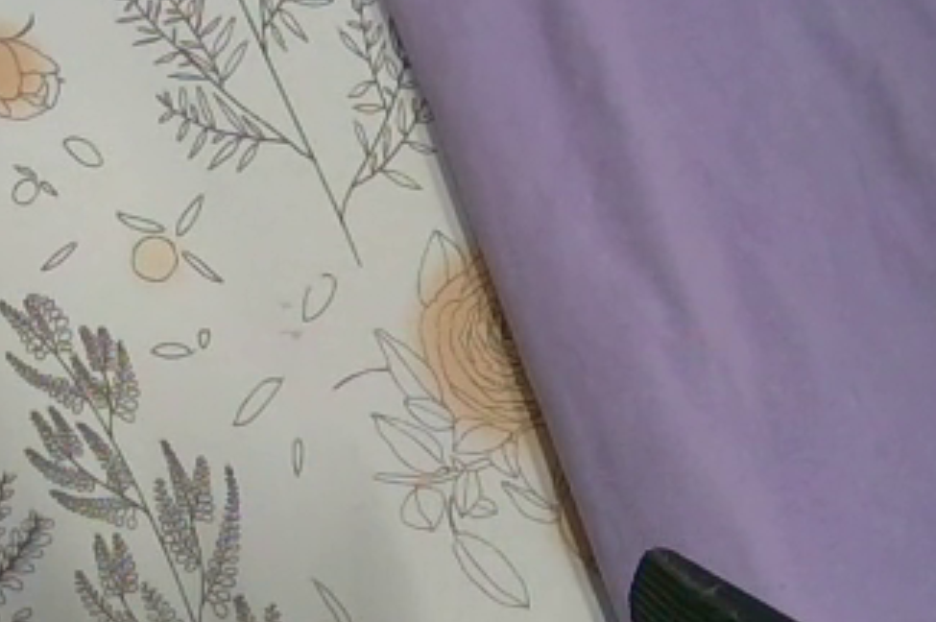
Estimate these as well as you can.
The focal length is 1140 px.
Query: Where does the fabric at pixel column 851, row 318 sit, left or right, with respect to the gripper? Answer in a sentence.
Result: Compared with the jaws, the fabric at pixel column 851, row 318 is off to the right.
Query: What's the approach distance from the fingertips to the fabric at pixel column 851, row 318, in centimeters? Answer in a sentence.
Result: In the gripper's forward direction, the gap from the tips to the fabric at pixel column 851, row 318 measures 9 cm.
